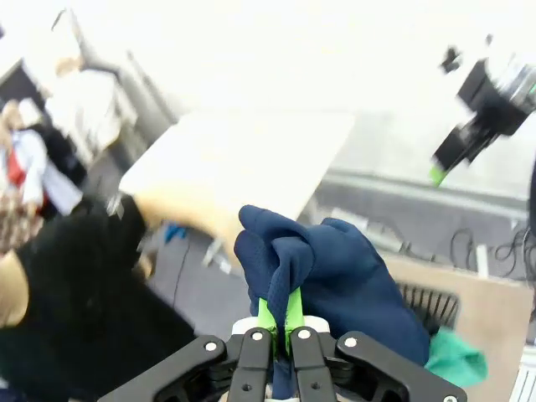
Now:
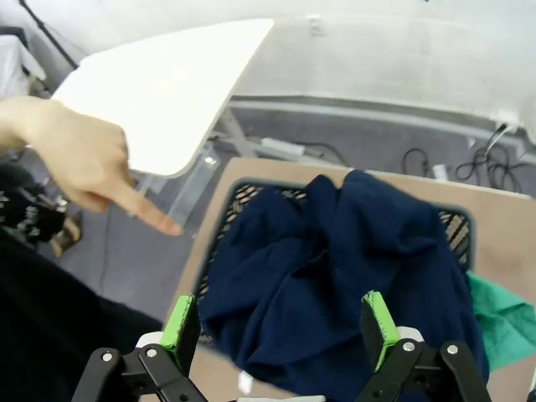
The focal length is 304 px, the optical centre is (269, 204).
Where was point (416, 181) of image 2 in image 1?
[440, 270]
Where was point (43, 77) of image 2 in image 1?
[134, 117]
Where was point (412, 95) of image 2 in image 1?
[466, 181]
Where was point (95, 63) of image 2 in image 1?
[196, 126]
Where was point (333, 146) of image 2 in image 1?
[394, 222]
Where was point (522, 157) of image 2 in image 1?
out of view
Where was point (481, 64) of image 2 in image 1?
[525, 154]
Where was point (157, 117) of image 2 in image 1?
[258, 194]
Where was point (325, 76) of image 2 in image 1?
[392, 158]
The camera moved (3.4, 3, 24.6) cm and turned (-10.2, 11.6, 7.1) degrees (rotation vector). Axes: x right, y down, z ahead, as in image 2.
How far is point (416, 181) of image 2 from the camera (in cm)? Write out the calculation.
In image 1: (440, 270)
Lens distortion: too large to triangulate
Depth ≈ 44.7 cm
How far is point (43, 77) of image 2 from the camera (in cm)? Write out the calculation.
In image 1: (134, 117)
Lens distortion: too large to triangulate
Depth ≈ 200.1 cm
